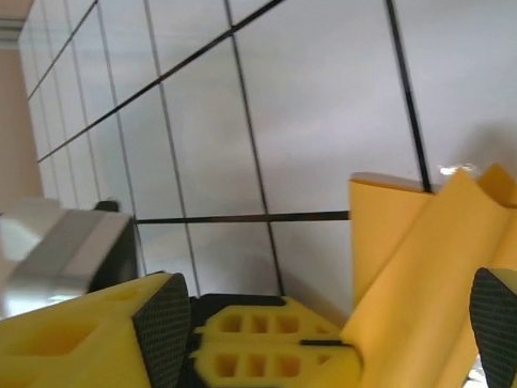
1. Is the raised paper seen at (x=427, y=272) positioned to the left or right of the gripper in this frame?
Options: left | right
right
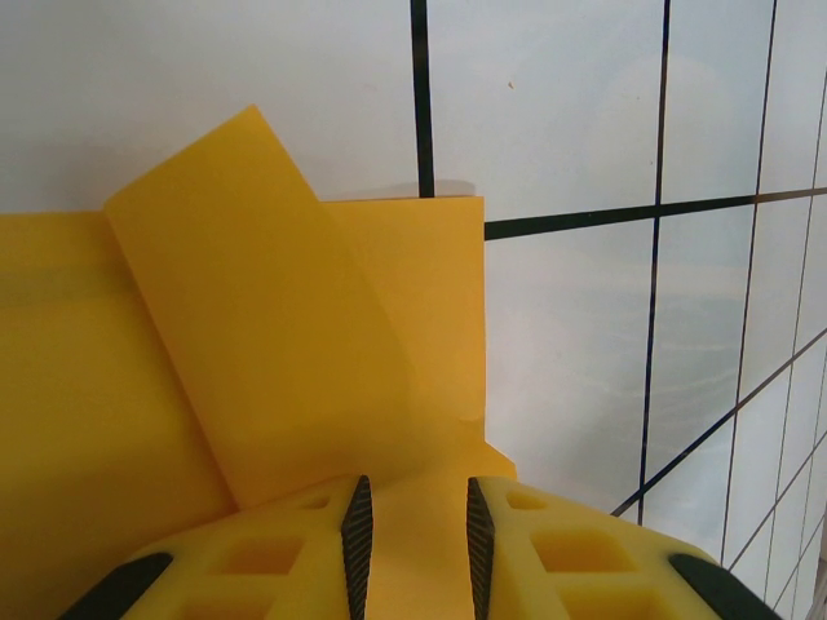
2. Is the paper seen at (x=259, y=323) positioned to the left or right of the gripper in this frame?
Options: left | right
left
